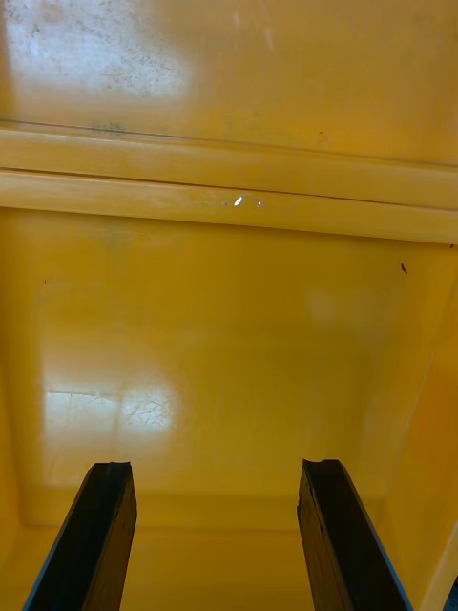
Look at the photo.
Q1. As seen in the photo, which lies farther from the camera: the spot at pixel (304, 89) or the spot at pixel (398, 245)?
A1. The spot at pixel (398, 245)

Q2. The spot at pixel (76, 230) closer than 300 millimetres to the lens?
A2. Yes

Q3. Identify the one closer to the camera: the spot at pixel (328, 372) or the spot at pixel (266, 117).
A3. The spot at pixel (266, 117)

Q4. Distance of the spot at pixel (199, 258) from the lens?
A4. 234 millimetres

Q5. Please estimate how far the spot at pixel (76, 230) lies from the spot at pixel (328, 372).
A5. 194 millimetres

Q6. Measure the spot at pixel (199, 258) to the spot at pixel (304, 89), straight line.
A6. 111 millimetres

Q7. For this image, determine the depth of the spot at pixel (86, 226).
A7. 224 millimetres

